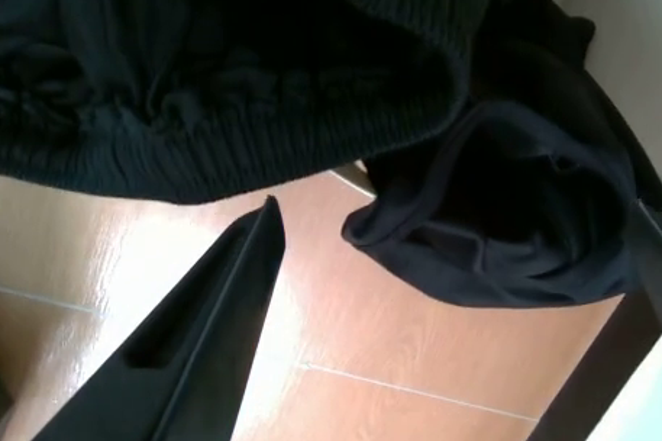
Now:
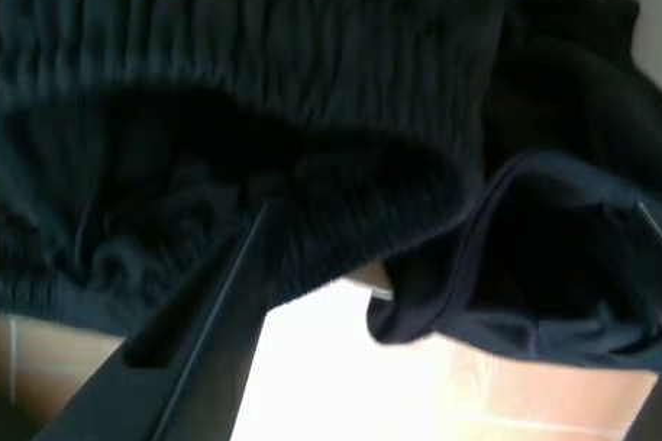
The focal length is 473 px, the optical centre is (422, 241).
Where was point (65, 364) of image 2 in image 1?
[6, 284]
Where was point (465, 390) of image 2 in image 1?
[401, 360]
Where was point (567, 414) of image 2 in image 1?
[490, 394]
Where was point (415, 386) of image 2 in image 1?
[355, 350]
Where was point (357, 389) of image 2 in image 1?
[299, 346]
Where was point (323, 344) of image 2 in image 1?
[274, 297]
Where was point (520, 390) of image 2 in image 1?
[452, 366]
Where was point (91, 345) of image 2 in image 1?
[38, 268]
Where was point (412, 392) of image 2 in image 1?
[351, 355]
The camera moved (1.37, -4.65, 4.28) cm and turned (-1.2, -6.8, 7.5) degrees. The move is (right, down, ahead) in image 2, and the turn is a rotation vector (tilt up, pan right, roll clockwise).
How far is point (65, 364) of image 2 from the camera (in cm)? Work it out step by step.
Same point in image 1: (6, 284)
Lens distortion: too large to triangulate
Depth ≈ 52.3 cm
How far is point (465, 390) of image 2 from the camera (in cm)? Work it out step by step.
Same point in image 1: (401, 360)
Lens distortion: small
With the camera's turn undone = (401, 360) rotated by (1.2, 6.8, -7.5) degrees = (472, 348)
Parallax in y = 348 - 390 = -42 px
Pixels from centre = 348 - 241 = 107 px
Depth = (focal length · move down - pixels from centre · move ahead) / parallax = (473 · (-4.65) - 107 · 4.28) / (-42) = (-2199.45 - 457.96) / (-42) = -2657.41 / (-42) = 63.3 cm
